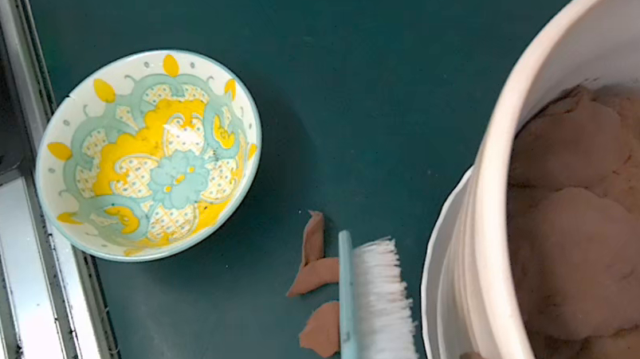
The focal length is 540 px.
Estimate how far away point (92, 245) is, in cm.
28.6
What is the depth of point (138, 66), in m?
0.34
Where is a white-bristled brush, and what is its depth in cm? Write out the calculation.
Position in the image: (371, 290)
Endpoints: (340, 351), (415, 350)
Apparent size = √((415 - 340)² + (351 - 350)²) = 75 px
True size ≈ 1.5 cm
Distance = focal length · true size / apparent size = 540 · 1.5 / 75 = 10.8 cm
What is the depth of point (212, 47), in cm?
40.5
